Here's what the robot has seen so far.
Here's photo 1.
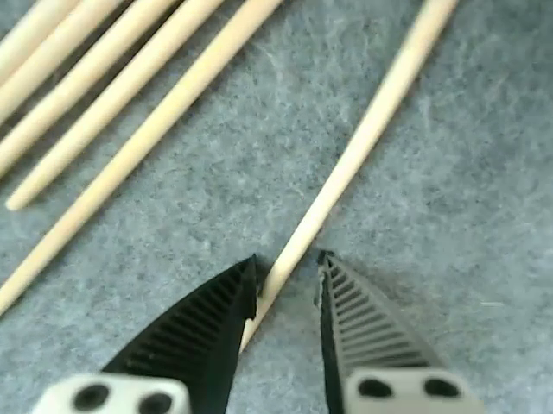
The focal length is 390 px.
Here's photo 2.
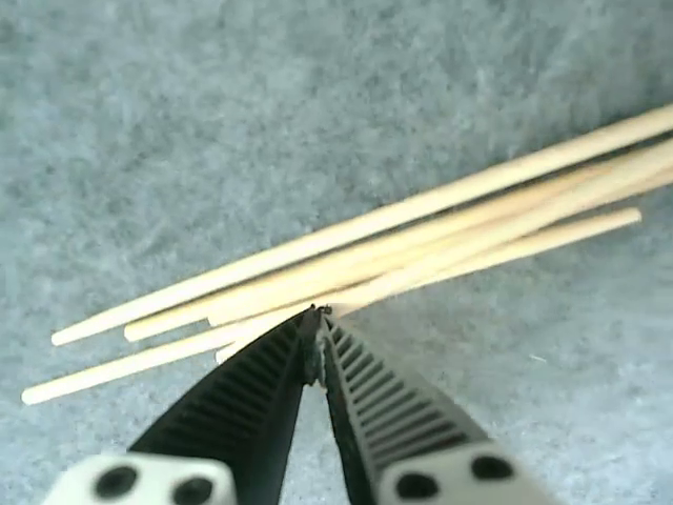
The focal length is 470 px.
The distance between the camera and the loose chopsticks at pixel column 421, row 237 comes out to 11.9 centimetres.
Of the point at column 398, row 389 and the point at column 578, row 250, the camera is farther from the point at column 578, row 250.
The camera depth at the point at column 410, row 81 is 9.5 centimetres.
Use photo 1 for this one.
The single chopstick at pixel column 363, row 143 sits 9.9 centimetres from the camera.
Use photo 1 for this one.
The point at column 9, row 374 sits 14.6 centimetres from the camera.
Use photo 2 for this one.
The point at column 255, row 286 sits 12.8 centimetres from the camera.
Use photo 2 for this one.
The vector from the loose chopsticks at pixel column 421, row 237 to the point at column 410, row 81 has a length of 3.9 centimetres.
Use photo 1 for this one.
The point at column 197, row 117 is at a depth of 10.0 centimetres.
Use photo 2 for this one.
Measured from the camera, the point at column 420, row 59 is 9.2 centimetres away.
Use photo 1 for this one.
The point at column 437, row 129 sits 9.9 centimetres from the camera.
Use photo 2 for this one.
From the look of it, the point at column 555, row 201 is 11.2 centimetres from the camera.
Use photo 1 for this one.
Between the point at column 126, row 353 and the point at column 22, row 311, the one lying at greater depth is the point at column 22, row 311.
